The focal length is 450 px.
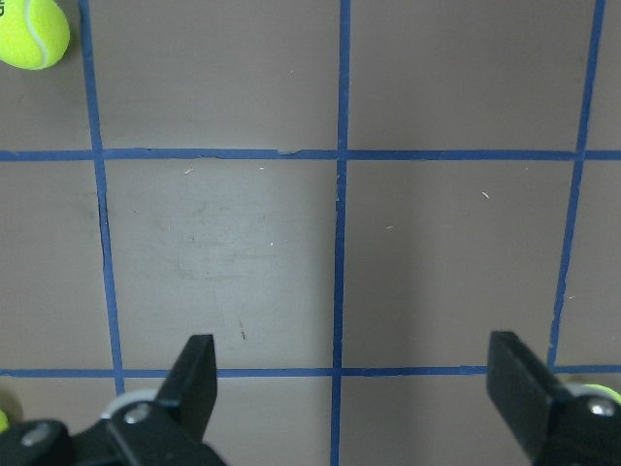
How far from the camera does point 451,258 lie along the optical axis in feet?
1.564

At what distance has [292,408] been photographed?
511mm

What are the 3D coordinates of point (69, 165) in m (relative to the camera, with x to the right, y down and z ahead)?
(-0.245, -0.065, 0.444)

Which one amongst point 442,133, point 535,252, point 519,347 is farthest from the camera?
point 535,252

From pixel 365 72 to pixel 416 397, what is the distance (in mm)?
355

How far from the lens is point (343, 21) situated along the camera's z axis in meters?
0.422

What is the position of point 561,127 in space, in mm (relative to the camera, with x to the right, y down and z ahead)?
(241, -103, 449)

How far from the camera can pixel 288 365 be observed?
0.499m

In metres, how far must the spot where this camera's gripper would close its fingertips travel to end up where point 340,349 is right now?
0.349

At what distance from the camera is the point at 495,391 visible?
0.137m

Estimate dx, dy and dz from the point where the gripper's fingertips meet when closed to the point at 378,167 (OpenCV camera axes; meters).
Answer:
(0.049, -0.103, 0.294)

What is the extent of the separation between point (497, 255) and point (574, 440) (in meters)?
0.417

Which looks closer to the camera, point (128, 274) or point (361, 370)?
point (128, 274)

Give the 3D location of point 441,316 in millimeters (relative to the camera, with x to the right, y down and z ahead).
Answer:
(132, 91, 491)

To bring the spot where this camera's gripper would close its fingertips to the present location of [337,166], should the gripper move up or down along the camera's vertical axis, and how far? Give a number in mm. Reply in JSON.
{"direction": "up", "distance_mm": 104}

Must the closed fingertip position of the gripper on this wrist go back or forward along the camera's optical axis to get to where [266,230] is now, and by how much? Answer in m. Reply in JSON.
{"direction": "forward", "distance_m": 0.305}

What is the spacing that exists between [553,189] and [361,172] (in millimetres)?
198

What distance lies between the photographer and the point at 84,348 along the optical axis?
0.488 meters

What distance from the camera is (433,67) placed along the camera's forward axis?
433 millimetres

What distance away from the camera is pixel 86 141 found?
17.31 inches

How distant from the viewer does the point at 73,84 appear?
0.428 metres

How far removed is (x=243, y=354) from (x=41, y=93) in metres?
0.328

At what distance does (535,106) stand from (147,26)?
37.8 cm

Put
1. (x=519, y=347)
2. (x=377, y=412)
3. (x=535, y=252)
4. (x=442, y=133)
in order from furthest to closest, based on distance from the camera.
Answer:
(x=377, y=412)
(x=535, y=252)
(x=442, y=133)
(x=519, y=347)

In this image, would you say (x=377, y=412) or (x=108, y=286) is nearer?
(x=108, y=286)

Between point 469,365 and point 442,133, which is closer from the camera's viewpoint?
point 442,133

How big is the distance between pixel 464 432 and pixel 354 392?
0.458 ft
